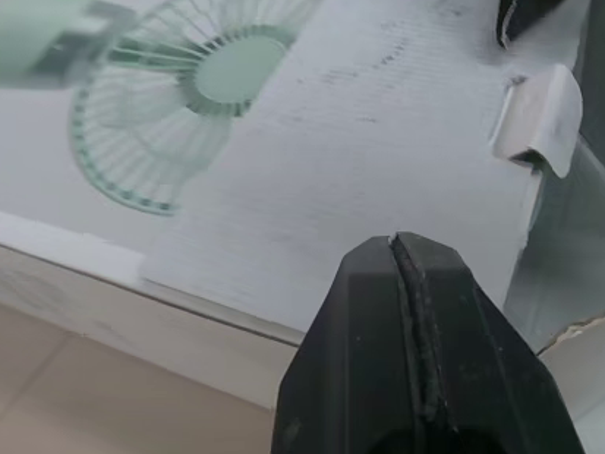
When the spot at pixel (160, 324) and the spot at pixel (186, 8) are compared by camera distance, the farther is the spot at pixel (186, 8).
When the spot at pixel (175, 5) and the spot at pixel (160, 280) are compared by camera distance, the farther is the spot at pixel (175, 5).
Along the camera's viewing axis, the spot at pixel (180, 179) is 16 cm out.
The range from the camera to the spot at pixel (164, 229) is 15 cm.
The spot at pixel (153, 289) lies at roughly 14 cm from the camera.
Taking depth into account, the spot at pixel (153, 289) and the spot at pixel (175, 5) are 11 cm apart.
The Euclidean distance from the spot at pixel (180, 179) to the spot at pixel (160, 280) measures 3 cm.
